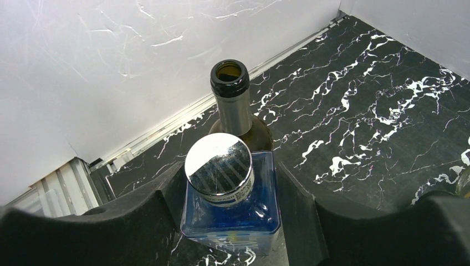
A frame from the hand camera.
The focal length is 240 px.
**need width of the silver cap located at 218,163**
That'd be about 3.2 cm.

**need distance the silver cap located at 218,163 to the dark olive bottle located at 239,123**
Around 9.4 cm, point to point.

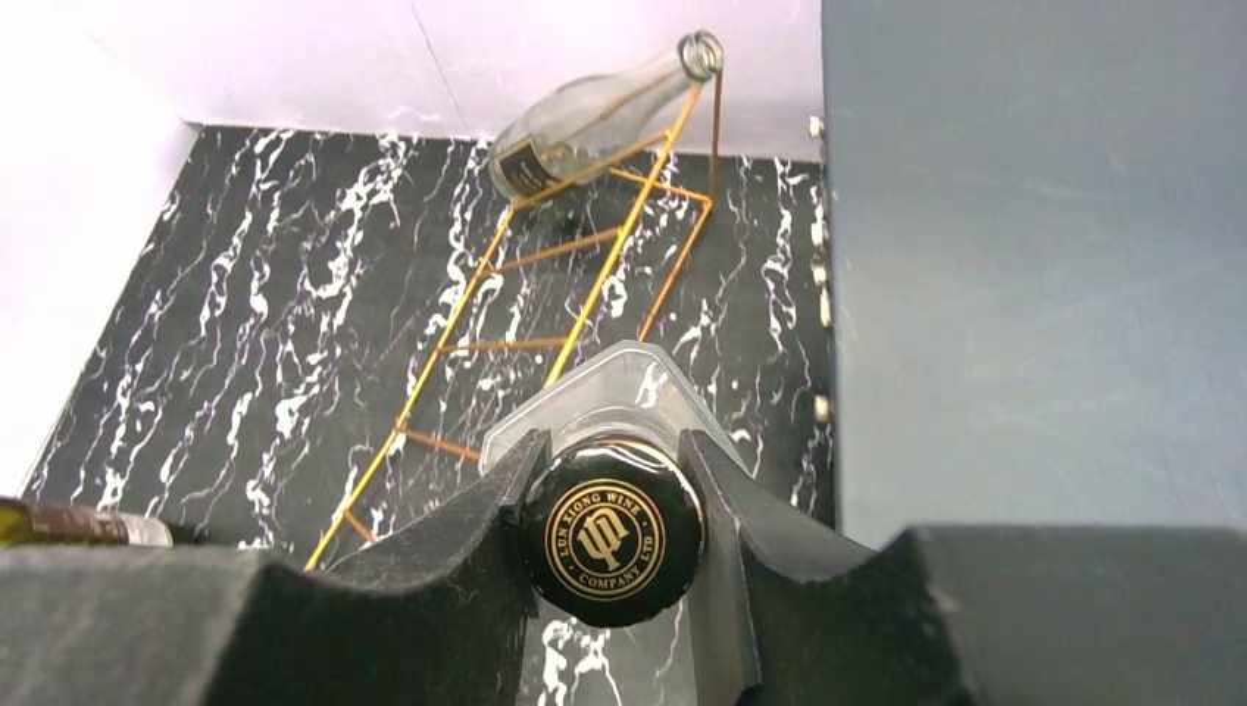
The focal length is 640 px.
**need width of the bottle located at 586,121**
That'd be about 6.5 cm.

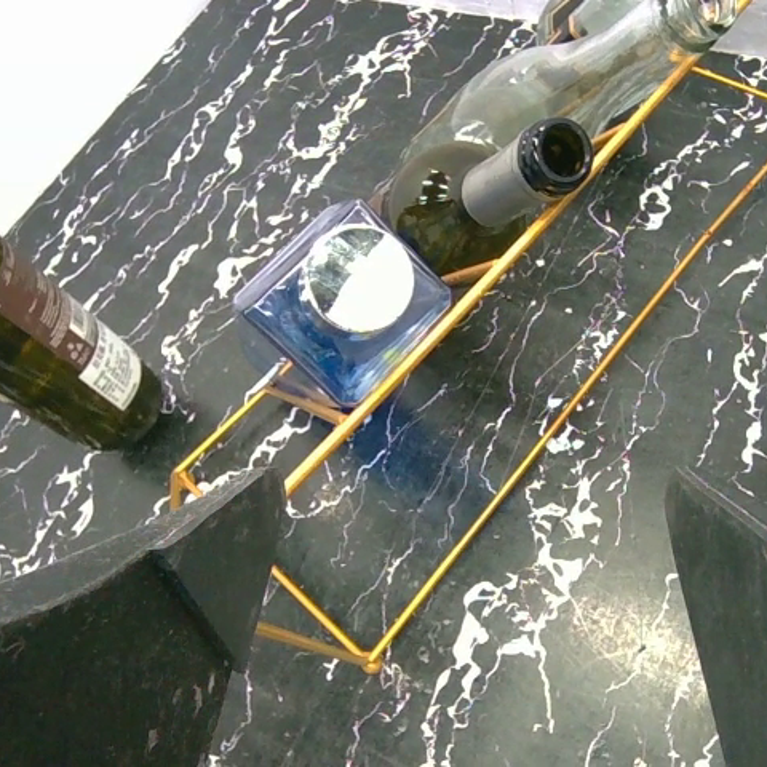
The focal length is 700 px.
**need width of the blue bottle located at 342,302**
That'd be about 5.7 cm.

